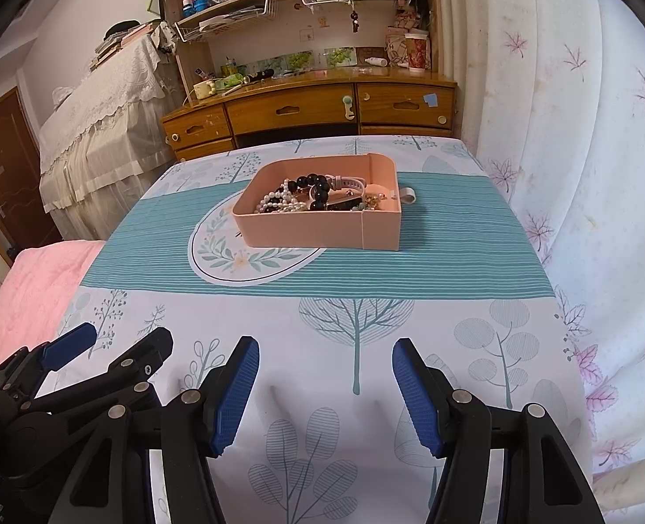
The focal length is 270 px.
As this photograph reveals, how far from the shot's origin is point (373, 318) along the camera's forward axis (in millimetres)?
221

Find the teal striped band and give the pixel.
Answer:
(446, 257)

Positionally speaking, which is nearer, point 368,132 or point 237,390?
point 237,390

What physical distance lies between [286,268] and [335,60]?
134.2 centimetres

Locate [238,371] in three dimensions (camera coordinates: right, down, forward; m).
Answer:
(-0.032, 0.041, 0.092)

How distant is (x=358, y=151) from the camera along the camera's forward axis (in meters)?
0.447

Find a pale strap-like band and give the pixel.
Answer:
(349, 182)

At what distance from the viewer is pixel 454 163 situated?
0.391m

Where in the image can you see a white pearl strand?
(281, 200)

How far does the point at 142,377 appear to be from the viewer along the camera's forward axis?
0.101 metres

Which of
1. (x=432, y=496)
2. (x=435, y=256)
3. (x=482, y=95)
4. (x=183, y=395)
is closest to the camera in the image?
(x=183, y=395)

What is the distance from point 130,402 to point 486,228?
34.7 cm

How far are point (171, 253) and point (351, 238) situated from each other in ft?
0.791

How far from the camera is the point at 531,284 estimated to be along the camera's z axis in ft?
0.702

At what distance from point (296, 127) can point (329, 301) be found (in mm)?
878

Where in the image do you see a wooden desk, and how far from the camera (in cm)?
(314, 108), 85.2 cm

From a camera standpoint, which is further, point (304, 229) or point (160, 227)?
point (160, 227)

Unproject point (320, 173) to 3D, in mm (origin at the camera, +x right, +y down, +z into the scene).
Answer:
(-3, -122, 357)

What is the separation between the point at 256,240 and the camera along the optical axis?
0.294m

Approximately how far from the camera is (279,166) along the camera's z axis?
35.6 cm

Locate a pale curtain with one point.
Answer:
[577, 174]

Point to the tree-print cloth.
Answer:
[358, 327]

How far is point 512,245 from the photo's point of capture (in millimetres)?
254
